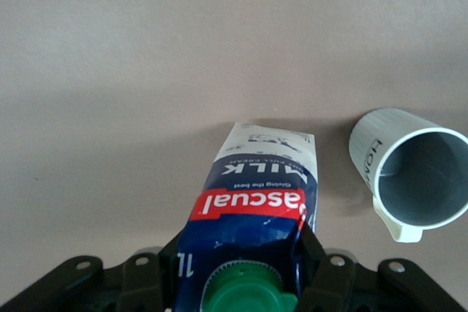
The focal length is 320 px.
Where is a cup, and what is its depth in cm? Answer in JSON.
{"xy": [420, 168], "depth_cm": 31.6}
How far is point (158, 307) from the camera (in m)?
0.085
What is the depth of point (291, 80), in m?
0.322
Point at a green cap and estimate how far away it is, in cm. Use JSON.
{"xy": [245, 291], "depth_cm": 11.3}
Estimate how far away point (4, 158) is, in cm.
34.1
